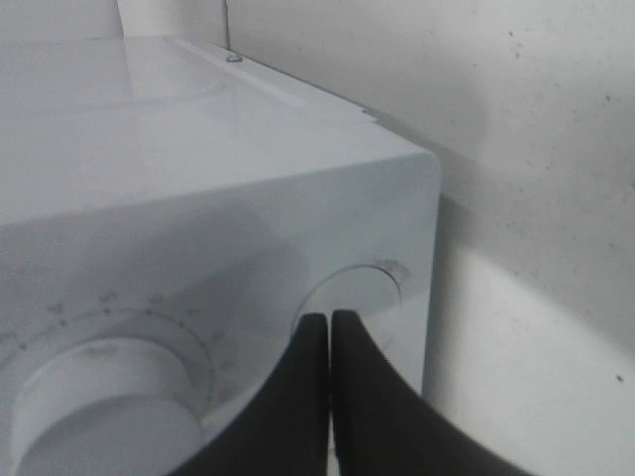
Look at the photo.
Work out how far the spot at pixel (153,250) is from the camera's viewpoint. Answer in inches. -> 4.0 inches.
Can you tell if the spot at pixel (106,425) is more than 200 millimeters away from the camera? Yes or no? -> No.
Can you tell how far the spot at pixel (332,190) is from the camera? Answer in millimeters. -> 115 millimeters.
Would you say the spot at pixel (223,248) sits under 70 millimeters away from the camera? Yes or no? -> No.
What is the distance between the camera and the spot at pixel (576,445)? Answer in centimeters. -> 12.8 centimeters.
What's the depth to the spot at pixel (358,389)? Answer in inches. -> 3.3 inches.
